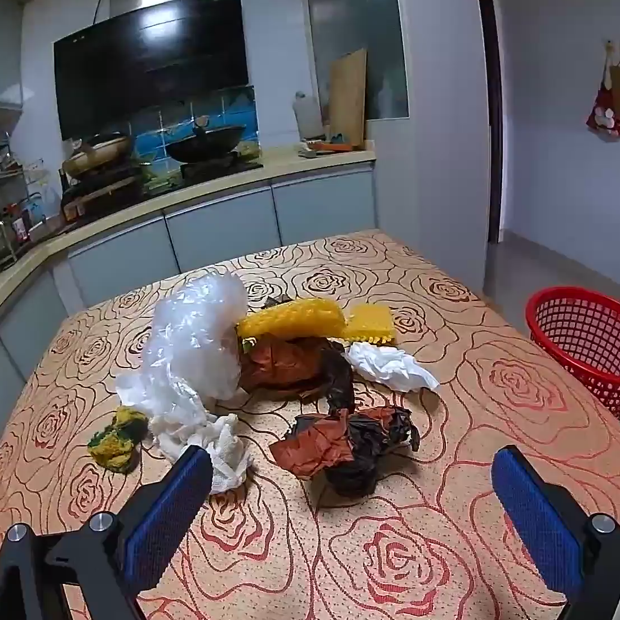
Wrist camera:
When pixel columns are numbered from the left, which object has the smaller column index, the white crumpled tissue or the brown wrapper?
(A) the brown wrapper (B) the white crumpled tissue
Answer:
A
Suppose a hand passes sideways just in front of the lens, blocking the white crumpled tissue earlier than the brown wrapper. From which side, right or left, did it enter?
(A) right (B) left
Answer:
A
